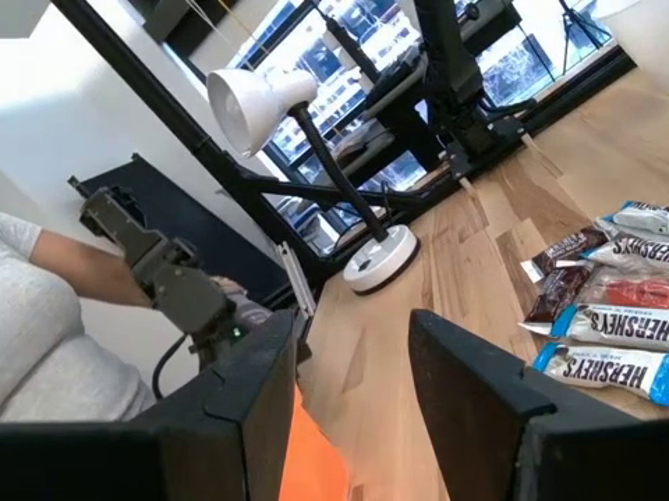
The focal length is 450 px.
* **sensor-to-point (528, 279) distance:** 43 cm
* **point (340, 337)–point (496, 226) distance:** 24 cm
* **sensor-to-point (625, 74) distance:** 63 cm
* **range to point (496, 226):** 55 cm
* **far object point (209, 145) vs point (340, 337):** point (209, 145)
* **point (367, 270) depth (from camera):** 66 cm
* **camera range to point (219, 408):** 6 cm
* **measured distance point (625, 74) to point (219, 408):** 75 cm
